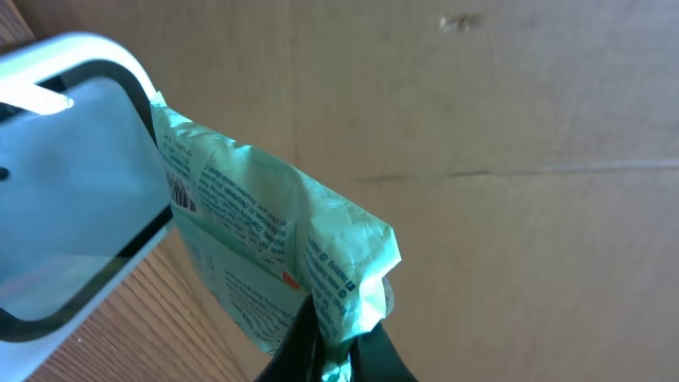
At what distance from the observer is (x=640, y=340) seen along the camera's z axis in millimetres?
346

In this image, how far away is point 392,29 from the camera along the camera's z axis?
7.47 inches

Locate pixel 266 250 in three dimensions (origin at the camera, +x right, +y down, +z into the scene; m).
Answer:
(-0.021, 0.019, 0.105)

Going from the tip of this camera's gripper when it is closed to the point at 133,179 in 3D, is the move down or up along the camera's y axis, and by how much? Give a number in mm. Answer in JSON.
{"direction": "up", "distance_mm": 39}

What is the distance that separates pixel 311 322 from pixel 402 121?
0.171m

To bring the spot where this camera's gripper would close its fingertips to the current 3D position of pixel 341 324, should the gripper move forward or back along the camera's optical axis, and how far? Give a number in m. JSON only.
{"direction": "back", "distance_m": 0.020}

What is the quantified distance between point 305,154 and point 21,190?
161 millimetres

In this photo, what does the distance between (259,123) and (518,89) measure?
0.163 metres

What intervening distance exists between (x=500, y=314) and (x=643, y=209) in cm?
15.5

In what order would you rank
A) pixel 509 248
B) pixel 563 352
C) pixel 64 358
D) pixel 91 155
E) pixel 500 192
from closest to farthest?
pixel 91 155
pixel 64 358
pixel 500 192
pixel 509 248
pixel 563 352

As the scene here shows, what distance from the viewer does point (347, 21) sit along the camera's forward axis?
189 millimetres

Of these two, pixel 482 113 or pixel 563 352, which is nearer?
pixel 482 113

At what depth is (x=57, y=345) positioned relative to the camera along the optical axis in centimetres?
12.0

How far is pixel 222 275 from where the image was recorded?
0.425 ft

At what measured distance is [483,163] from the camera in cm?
23.7

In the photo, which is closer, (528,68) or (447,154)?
(528,68)

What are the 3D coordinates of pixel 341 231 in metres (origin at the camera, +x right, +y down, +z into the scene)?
(0.001, 0.011, 0.086)

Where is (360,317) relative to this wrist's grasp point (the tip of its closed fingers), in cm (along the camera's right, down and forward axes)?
(0.5, -0.7, -2.0)

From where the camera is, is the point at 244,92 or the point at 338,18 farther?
the point at 244,92

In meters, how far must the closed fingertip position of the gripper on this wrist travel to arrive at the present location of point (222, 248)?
0.052

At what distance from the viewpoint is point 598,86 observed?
0.650 feet

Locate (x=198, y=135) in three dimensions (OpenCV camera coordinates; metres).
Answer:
(-0.047, -0.019, 0.118)

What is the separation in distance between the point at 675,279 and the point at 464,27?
0.292 m

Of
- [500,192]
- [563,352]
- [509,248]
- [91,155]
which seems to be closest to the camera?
[91,155]

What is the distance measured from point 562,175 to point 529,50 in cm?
9.6

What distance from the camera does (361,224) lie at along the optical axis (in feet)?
0.291

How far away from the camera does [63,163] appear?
0.373 feet
